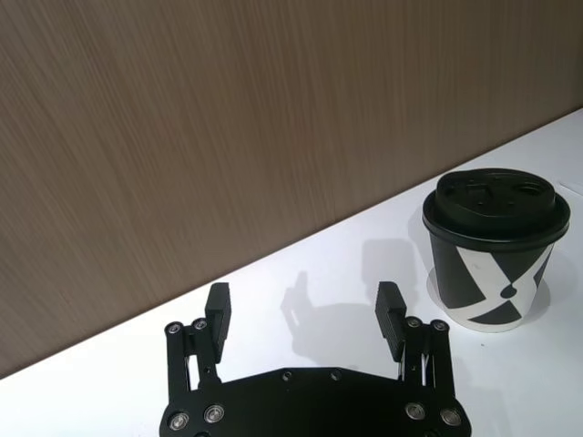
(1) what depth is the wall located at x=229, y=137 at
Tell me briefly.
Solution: It's roughly 35.2 cm from the lens.
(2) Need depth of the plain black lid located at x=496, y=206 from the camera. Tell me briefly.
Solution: Depth: 22.4 cm.
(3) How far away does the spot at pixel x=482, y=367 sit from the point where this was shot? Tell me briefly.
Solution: It's about 24.6 cm away.
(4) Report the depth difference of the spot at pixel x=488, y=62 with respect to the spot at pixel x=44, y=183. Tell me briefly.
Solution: About 17.8 cm further away.
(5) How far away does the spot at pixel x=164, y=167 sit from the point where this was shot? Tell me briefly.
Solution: Roughly 33.4 cm from the viewpoint.
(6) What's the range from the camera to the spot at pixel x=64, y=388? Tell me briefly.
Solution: The spot at pixel x=64, y=388 sits about 30.0 cm away.
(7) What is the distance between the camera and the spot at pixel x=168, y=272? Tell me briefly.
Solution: Around 37.6 cm.
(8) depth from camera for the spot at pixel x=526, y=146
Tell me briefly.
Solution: Somewhere near 52.2 cm.
